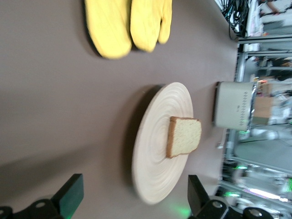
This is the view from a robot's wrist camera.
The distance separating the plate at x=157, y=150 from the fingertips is 25.0 centimetres.
